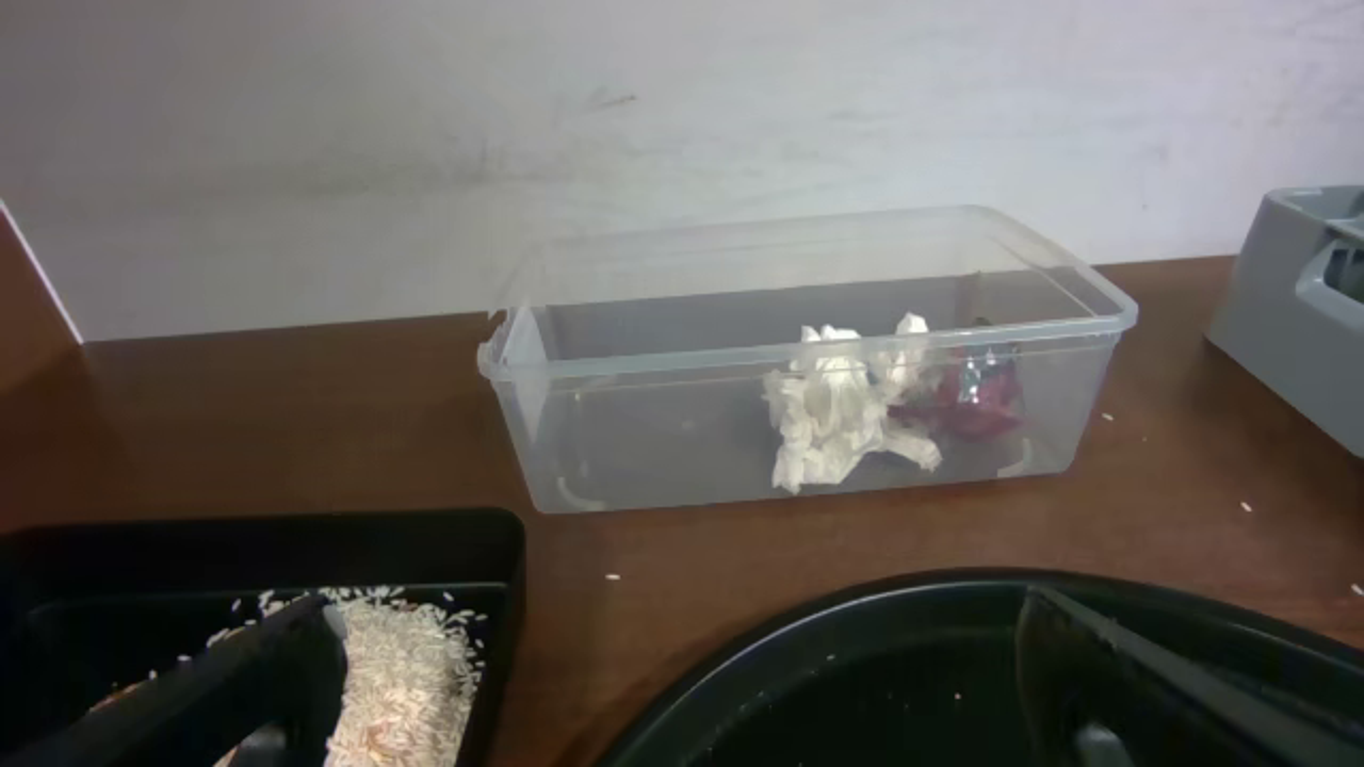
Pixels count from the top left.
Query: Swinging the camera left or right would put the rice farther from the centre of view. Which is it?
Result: right
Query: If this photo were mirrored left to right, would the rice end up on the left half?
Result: no
